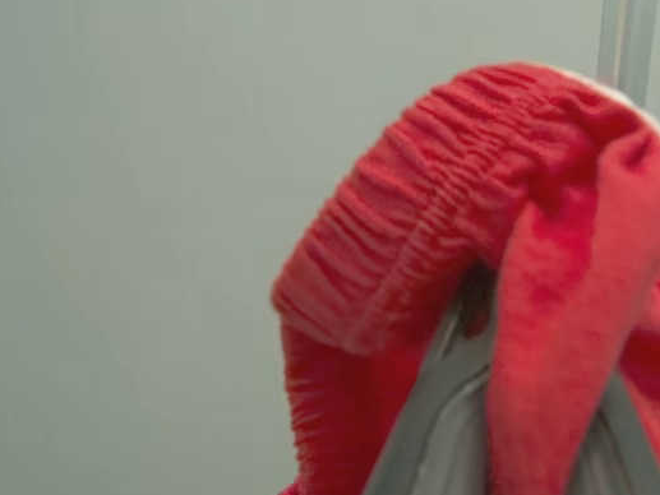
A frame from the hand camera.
the spot at pixel (x=189, y=52) distance from lens: 55.2 centimeters.
the spot at pixel (x=74, y=309) depth from viewpoint: 57.4 centimeters.
measured depth of the spot at pixel (x=28, y=169): 53.8 centimeters.
the spot at pixel (x=342, y=84) observed depth: 60.1 centimeters.
lens-to-spot at pixel (x=45, y=295) distance: 56.5 centimeters.
